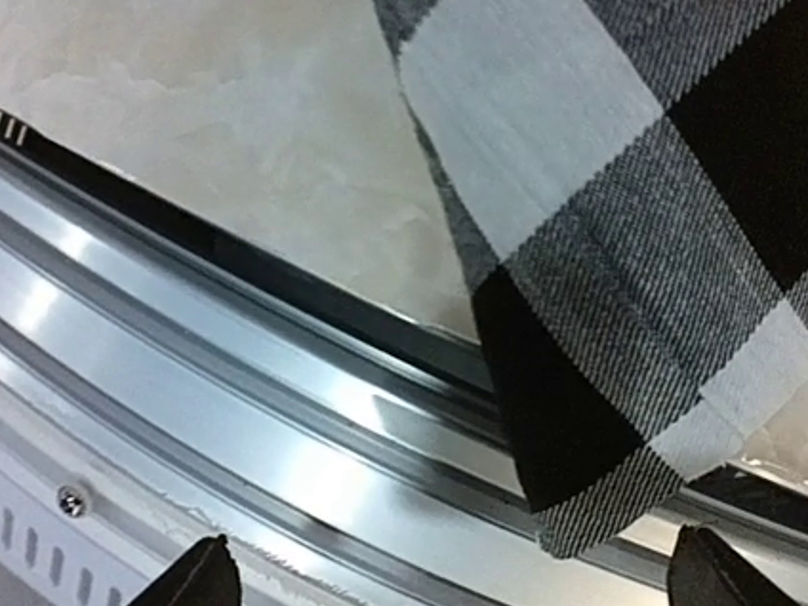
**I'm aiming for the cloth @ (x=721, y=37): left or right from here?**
right

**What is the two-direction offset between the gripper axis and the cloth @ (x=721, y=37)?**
42mm to the right / 77mm up

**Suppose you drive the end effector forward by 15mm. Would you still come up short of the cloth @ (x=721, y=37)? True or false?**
True

